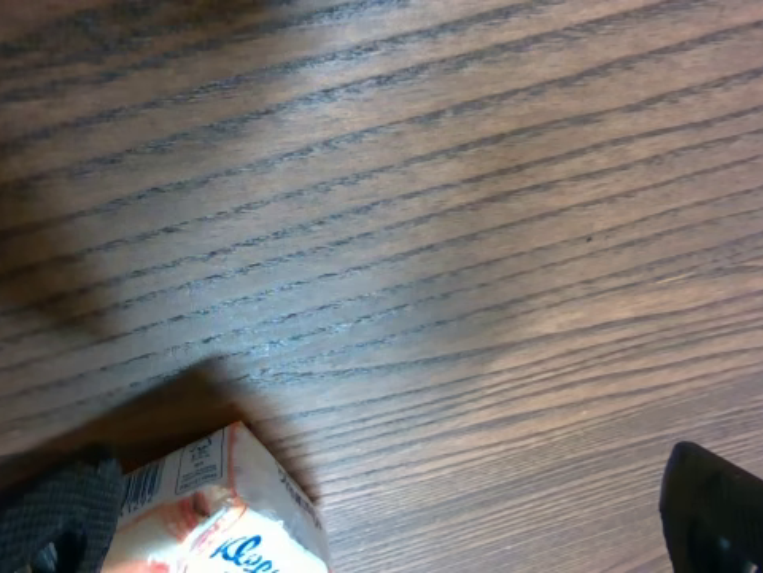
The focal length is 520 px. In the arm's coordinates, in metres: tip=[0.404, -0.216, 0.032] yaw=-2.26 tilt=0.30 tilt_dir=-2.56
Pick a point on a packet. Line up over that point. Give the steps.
Packet: pixel (218, 516)
Where the gripper would land: (334, 348)
Gap right in the image ≈ -0.031 m
Gap up in the image ≈ -0.019 m
Image right, in the arm's axes = (cos(yaw), sin(yaw)) = (cos(-2.26), sin(-2.26)) = (-0.636, -0.772)
Image up, in the arm's axes = (-sin(yaw), cos(yaw)) = (0.772, -0.636)
Move = gap right · image right + gap up · image up = -0.031 · (-0.636, -0.772) + (-0.019) · (0.772, -0.636) = (0.005, 0.036) m
Goal = tip + move = (0.404, -0.216) + (0.005, 0.036) = (0.409, -0.180) m
Distance to move = √(0.005² + 0.036²) = 0.036 m
Lined up already (within 0.02 m)? 0.036 ≥ 0.02, so no
